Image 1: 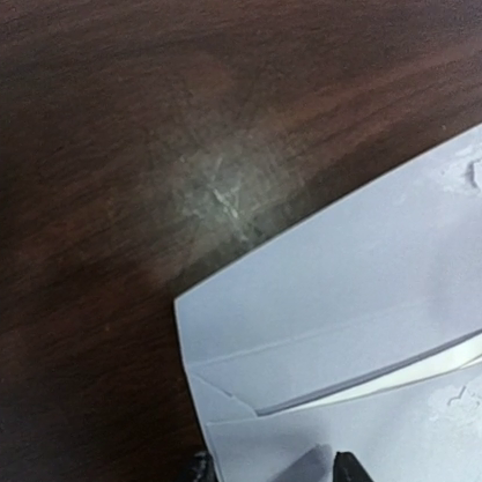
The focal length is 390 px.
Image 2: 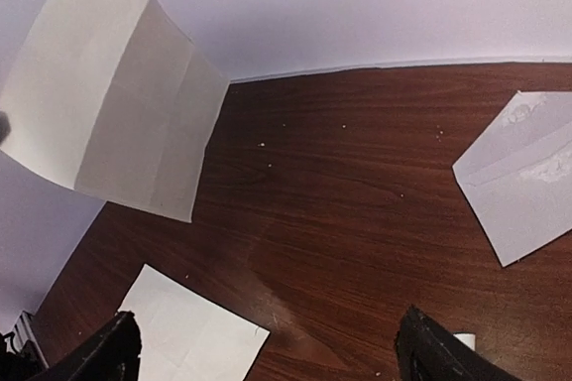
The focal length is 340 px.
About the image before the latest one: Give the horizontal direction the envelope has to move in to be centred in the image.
left
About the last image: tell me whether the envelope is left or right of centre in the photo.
right
